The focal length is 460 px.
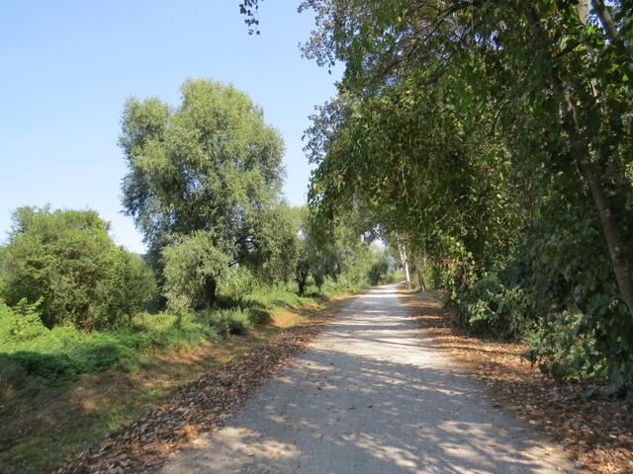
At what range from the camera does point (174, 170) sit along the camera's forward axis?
835 inches

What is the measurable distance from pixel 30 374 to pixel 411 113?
30.9 ft

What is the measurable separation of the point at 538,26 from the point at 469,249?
9697 mm

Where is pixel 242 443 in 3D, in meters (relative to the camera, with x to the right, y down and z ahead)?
(-0.87, 2.45, 5.38)

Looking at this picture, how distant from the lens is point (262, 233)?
2205 centimetres

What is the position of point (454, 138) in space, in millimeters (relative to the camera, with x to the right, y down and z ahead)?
(1935, -1380, 6383)

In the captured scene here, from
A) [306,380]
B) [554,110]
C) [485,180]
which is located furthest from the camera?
[306,380]

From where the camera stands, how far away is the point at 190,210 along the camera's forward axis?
21969 millimetres

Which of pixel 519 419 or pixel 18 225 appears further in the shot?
pixel 18 225

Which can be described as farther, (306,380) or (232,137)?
(232,137)

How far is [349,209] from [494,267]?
26.0 ft

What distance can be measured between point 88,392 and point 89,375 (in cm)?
110

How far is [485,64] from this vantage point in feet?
17.5

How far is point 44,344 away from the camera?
1143cm

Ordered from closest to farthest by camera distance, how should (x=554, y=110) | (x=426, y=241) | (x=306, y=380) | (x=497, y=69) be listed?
(x=554, y=110) → (x=497, y=69) → (x=306, y=380) → (x=426, y=241)

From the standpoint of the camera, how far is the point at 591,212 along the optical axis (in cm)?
464

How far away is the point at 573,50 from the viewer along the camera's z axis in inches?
174

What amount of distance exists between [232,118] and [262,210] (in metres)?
4.69

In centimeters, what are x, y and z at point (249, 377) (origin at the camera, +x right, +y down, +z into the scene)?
(-136, 288, 930)

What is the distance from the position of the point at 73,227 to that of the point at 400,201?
1538 centimetres

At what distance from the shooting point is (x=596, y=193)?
14.5ft

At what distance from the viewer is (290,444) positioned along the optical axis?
524 centimetres

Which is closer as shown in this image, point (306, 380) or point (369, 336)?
point (306, 380)
